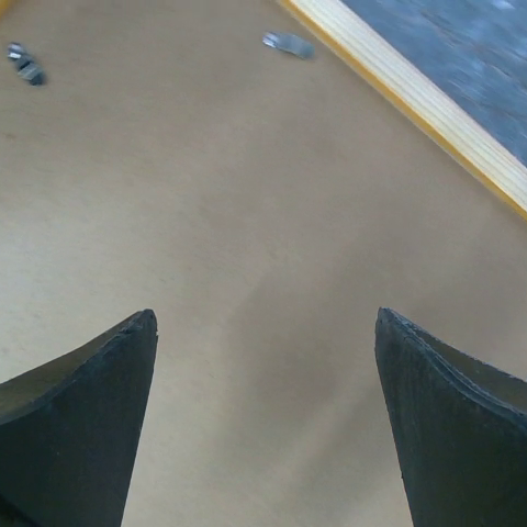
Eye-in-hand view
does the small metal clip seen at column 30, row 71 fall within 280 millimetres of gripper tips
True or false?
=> True
